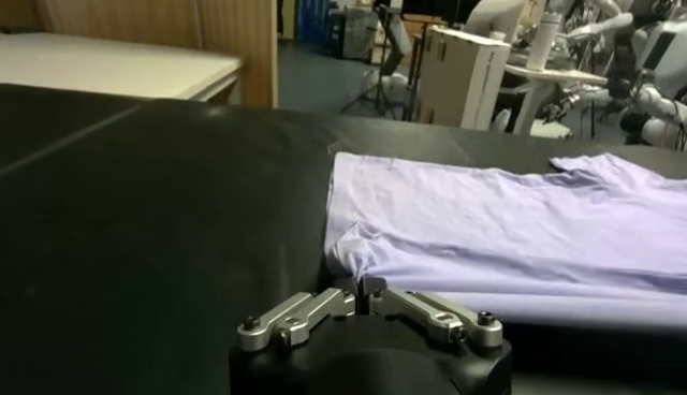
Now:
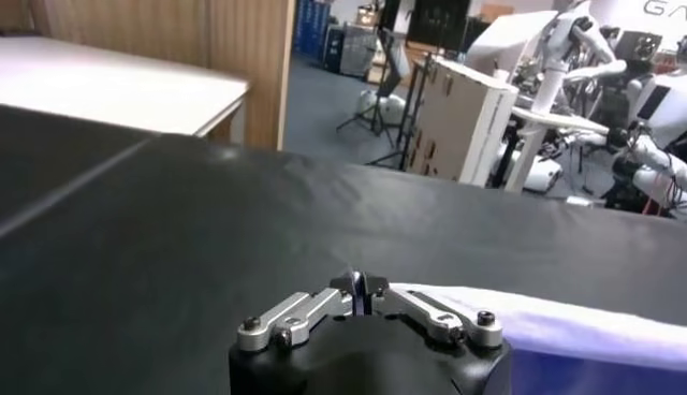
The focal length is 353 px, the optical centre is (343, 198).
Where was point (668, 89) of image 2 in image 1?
[673, 35]
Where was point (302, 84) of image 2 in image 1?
[304, 70]
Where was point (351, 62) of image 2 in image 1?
[353, 45]
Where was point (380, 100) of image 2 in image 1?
[382, 78]
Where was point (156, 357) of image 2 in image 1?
[139, 248]
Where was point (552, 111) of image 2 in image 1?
[548, 66]
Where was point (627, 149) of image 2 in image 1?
[630, 100]
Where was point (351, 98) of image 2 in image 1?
[354, 80]
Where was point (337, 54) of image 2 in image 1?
[339, 38]
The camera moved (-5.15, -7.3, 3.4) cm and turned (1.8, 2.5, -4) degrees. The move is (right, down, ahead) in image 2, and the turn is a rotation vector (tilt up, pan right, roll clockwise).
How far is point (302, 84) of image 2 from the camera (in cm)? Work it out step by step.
Match in image 1: (304, 70)
Lens distortion: small
With the camera's turn undone = (304, 70) rotated by (-1.8, -2.5, 4) degrees = (297, 79)
Shift in x = 297 - 302 = -5 px, too small to triangulate
Depth: about 504.7 cm
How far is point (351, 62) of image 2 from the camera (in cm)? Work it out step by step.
Match in image 1: (353, 45)
Lens distortion: small
With the camera's turn undone = (353, 45) rotated by (-1.8, -2.5, 4) degrees = (348, 59)
Shift in x = 348 - 351 = -3 px, too small to triangulate
Depth: about 627.6 cm
